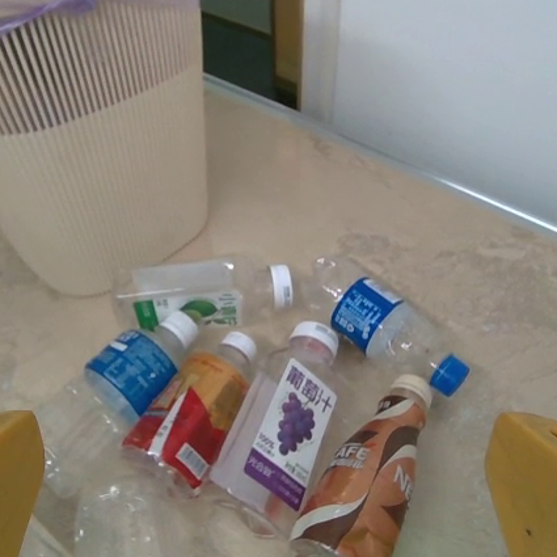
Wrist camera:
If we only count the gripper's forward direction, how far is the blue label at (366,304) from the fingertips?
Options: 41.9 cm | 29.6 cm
29.6 cm
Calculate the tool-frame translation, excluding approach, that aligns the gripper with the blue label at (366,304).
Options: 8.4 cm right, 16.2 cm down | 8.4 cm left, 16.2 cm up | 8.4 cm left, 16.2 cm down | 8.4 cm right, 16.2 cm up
8.4 cm right, 16.2 cm down
